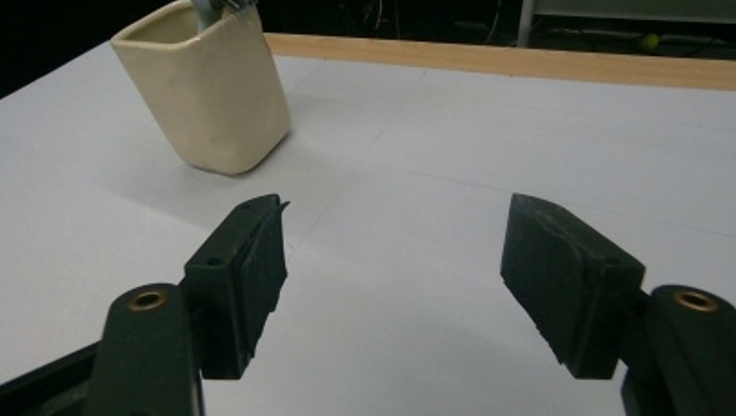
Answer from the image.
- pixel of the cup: (209,95)
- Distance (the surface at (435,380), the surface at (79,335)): 205 mm.
